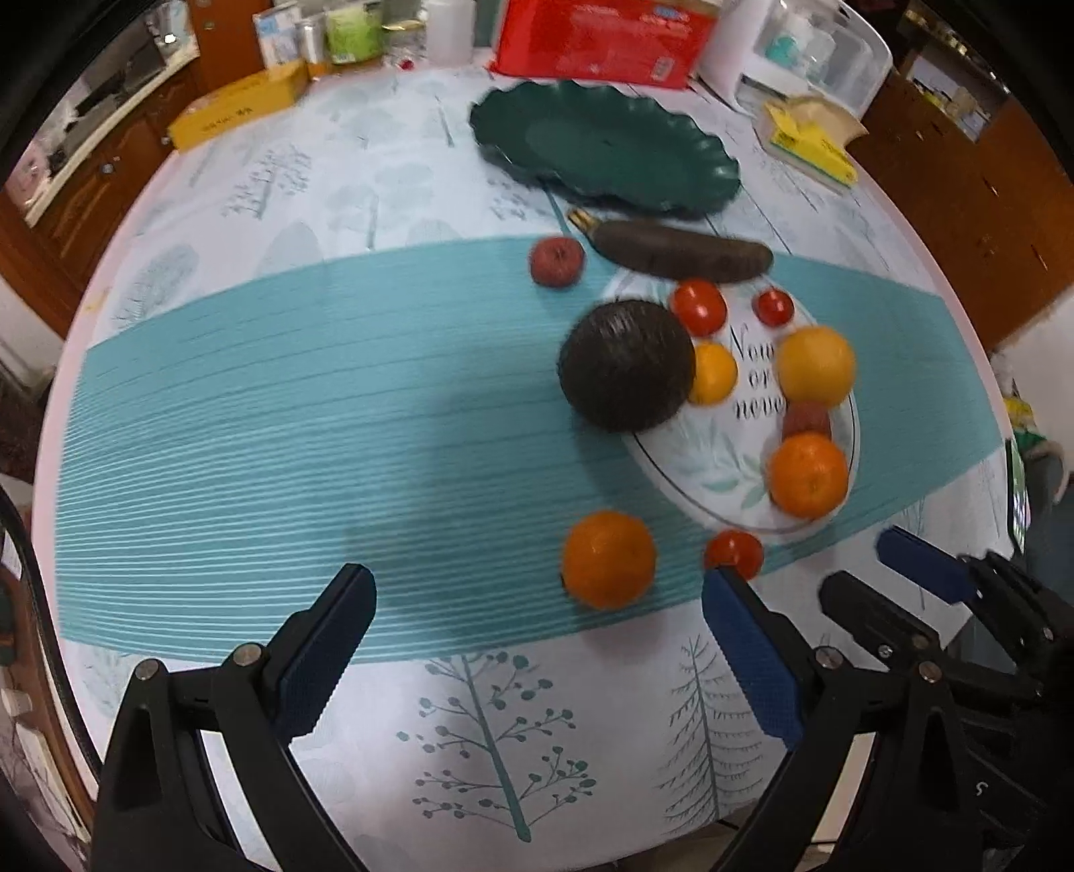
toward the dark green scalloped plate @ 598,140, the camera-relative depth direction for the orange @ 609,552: farther
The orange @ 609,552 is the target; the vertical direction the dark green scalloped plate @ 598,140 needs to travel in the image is down.
